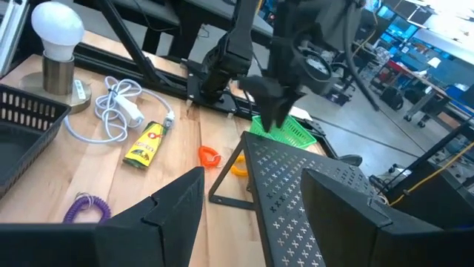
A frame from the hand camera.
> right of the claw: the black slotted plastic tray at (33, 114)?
No
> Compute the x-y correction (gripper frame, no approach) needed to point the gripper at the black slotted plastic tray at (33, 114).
Left: 28.9 centimetres and down: 3.3 centimetres
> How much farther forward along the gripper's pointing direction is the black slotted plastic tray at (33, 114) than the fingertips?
Around 21.9 centimetres
